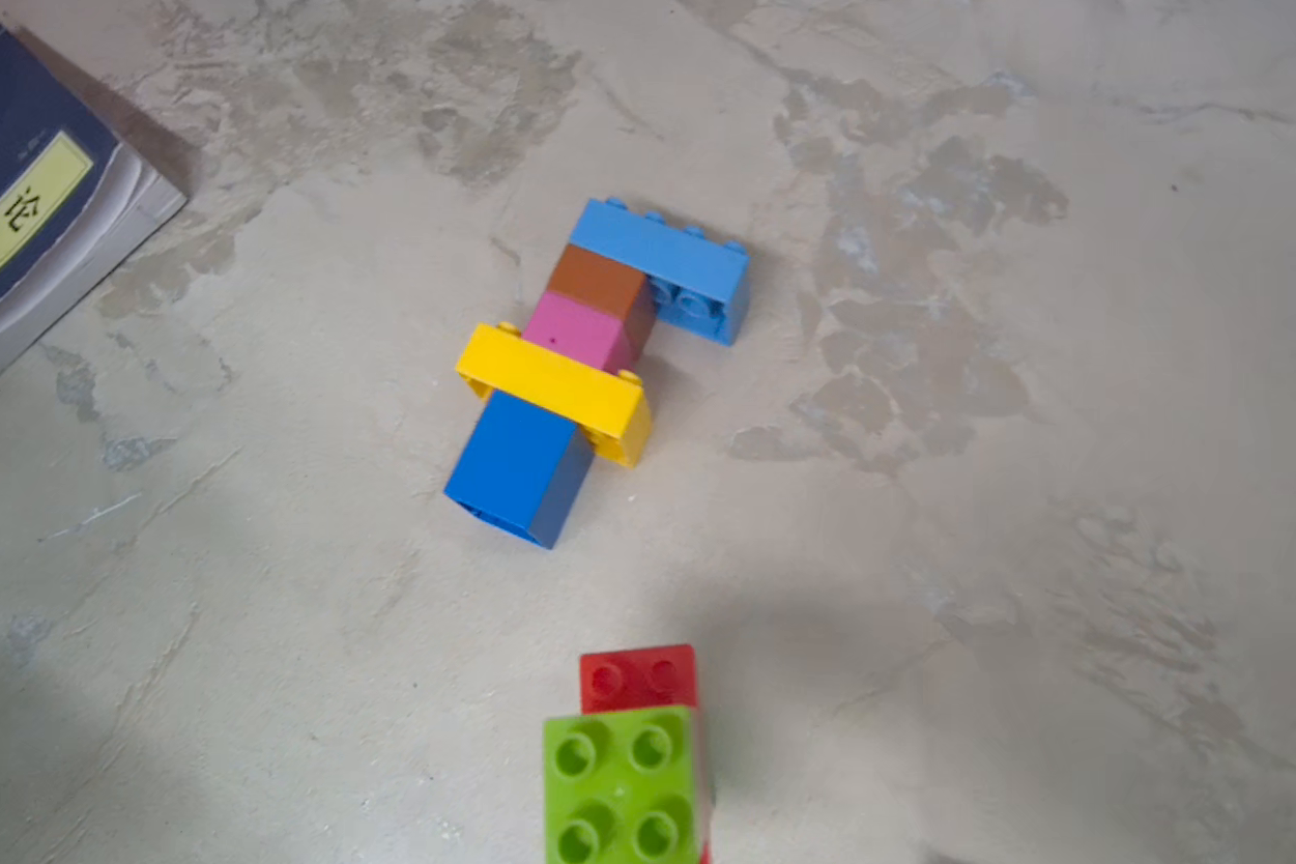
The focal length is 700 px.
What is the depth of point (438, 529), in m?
0.267
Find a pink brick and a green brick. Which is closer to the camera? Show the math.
Pink brick: pixel (571, 329), depth: about 25.0 cm
Green brick: pixel (627, 760), depth: about 15.3 cm
Depths: 15.3 < 25.0
Closer: green brick
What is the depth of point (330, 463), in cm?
27.4
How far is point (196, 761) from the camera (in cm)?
24.7
